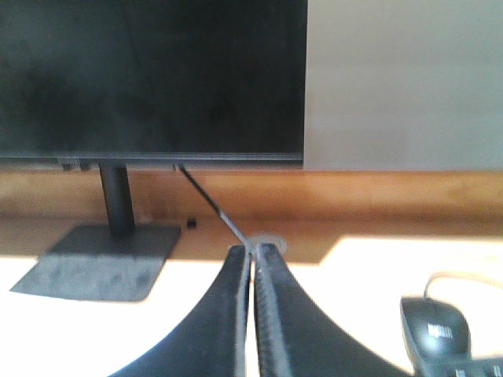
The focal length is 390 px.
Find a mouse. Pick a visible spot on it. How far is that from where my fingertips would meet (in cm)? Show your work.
Where the fingertips would meet: pixel (253, 273), depth ≈ 12.0 cm
Mouse: pixel (434, 325), depth ≈ 38.5 cm
Forward = object depth − fingertip depth = 38.5 − 12.0 = 26.5 cm
Right of the fingertips ≈ 17.7 cm
Down from the fingertips ≈ 11.6 cm
Straight-line distance = √(forward² + right² + down²) = √(26.5² + 17.7² + 11.6²) = 33.9 cm
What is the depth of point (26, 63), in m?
0.44
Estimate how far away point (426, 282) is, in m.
0.49
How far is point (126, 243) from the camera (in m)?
0.57
